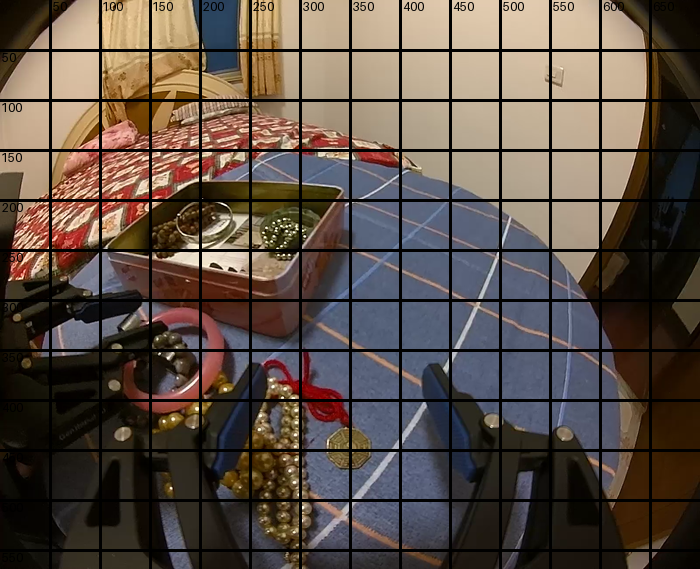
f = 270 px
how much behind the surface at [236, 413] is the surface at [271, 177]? 11.4 in
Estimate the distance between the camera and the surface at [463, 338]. 7.0 in
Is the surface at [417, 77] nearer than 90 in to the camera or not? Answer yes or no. yes
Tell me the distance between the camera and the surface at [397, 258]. 9.6 in
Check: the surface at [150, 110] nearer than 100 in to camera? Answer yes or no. yes
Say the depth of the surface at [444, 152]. 50.6 in
